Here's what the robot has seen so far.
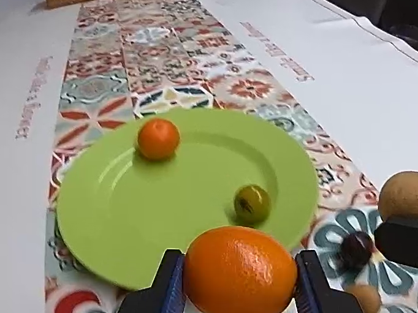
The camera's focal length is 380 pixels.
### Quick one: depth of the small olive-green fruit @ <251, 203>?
28.3cm

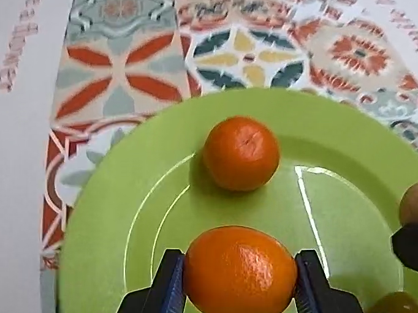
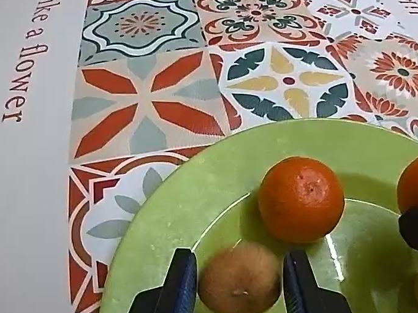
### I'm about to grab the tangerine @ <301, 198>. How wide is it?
4.0cm

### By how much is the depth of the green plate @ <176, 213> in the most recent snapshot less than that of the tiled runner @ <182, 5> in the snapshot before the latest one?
15.3cm

